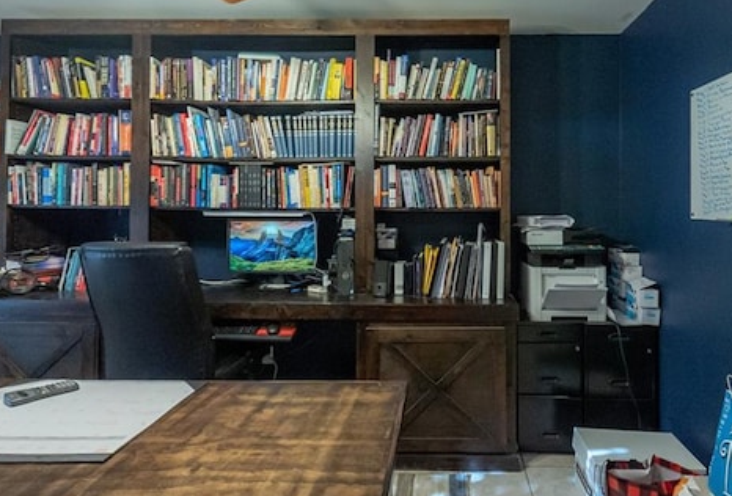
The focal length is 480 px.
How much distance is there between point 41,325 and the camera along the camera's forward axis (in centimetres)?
267

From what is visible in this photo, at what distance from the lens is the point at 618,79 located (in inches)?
111

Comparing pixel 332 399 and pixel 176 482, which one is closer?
pixel 176 482

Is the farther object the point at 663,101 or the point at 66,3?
the point at 66,3

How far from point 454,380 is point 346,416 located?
135 cm

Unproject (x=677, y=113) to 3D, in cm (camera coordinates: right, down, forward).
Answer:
(146, -63, 205)

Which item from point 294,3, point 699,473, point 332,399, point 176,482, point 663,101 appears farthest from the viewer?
point 294,3

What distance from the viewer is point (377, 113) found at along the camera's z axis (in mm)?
2658

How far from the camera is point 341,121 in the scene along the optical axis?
271cm

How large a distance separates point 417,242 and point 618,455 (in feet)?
5.15

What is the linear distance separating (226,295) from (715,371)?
91.7 inches

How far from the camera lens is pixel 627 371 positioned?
93.8 inches

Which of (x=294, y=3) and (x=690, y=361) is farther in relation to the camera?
(x=294, y=3)

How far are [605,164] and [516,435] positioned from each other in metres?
1.72

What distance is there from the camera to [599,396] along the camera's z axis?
2.42 meters

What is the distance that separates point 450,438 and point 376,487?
1.70 m

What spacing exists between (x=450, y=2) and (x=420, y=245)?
4.70ft

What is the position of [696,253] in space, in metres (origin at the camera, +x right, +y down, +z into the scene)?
(1.43, 0.02, 1.93)

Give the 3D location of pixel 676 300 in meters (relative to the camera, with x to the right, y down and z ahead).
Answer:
(1.47, 0.25, 2.14)

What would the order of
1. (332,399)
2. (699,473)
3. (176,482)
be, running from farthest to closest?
1. (699,473)
2. (332,399)
3. (176,482)

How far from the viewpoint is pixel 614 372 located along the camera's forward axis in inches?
94.4

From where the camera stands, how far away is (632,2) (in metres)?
2.33

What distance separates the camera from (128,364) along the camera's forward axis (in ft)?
6.70
